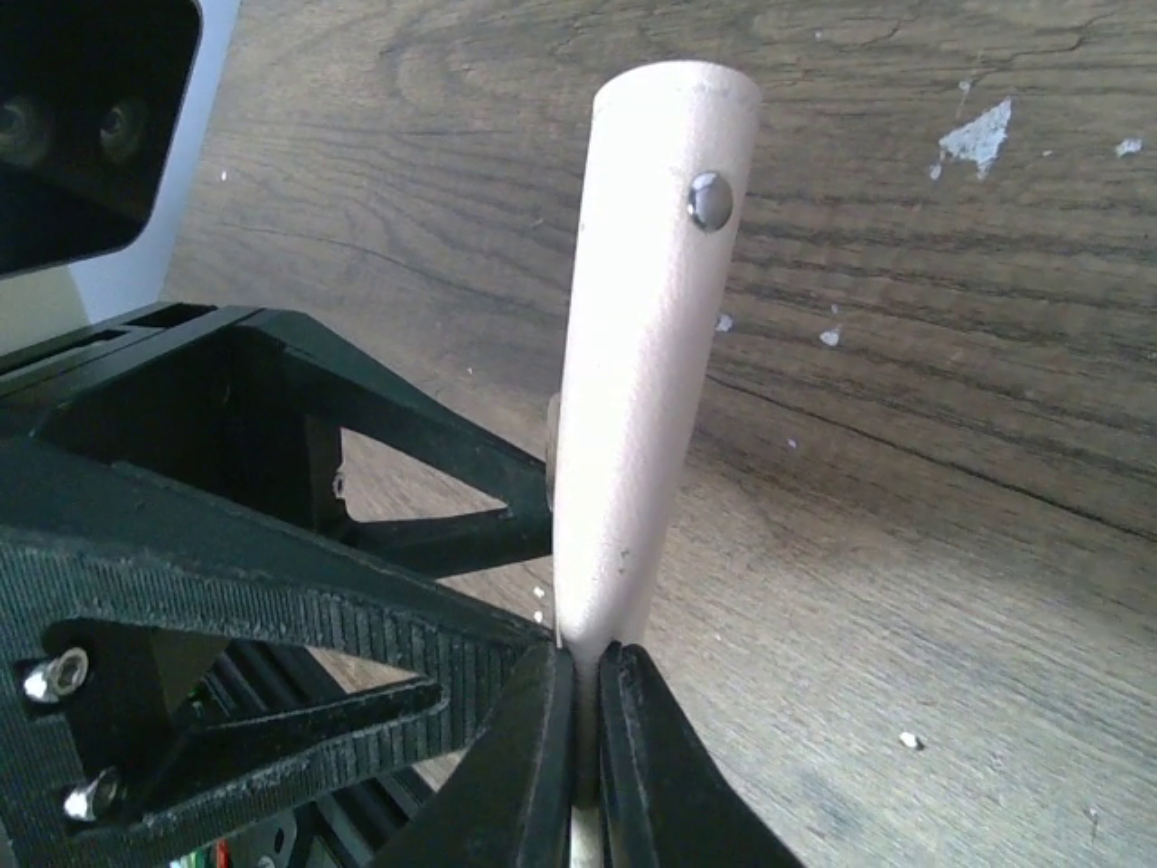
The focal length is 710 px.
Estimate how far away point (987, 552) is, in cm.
16.1
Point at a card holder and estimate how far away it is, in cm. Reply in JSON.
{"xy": [633, 362], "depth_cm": 8.6}
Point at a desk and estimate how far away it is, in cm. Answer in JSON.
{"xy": [939, 452], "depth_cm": 17.0}
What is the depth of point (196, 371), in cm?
13.3
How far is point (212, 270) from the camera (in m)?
0.451
